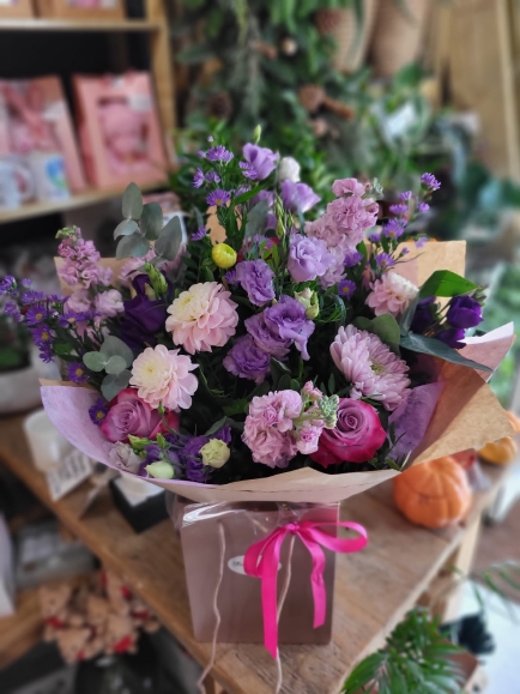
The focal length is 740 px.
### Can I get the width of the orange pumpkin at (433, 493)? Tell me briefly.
It's about 11.3 centimeters across.

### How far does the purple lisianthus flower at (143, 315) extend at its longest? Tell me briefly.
Probably 8.3 centimeters.

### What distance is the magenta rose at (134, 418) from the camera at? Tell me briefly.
About 81.6 centimeters from the camera.

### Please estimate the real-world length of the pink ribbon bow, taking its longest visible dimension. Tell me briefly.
Estimated 16.0 centimeters.

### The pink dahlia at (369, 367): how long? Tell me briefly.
10.0 centimeters end to end.

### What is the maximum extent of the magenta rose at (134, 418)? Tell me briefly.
Looks like 8.0 centimeters.

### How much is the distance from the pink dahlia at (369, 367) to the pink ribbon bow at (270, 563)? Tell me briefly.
The distance is about 25.5 centimeters.

